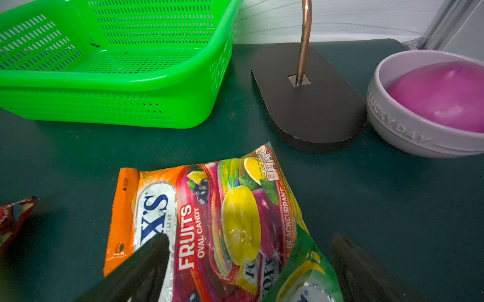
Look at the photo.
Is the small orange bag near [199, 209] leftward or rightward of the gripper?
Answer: Left.
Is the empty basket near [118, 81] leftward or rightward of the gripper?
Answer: Left.
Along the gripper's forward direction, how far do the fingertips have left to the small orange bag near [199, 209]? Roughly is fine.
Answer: 2 in.
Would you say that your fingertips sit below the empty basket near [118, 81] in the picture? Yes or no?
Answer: Yes.
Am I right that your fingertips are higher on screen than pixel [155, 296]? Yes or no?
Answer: Yes.
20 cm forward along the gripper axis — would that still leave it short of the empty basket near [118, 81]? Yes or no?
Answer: No.
